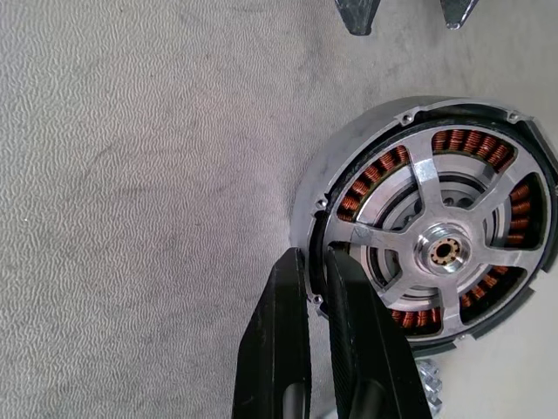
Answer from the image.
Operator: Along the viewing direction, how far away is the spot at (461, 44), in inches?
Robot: 6.7
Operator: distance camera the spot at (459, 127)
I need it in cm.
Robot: 8.8
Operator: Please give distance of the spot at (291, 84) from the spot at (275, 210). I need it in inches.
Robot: 2.0
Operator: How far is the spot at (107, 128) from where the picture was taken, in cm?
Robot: 11.3
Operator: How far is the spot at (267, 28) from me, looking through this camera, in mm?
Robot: 131
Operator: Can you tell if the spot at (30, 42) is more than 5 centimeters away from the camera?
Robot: Yes
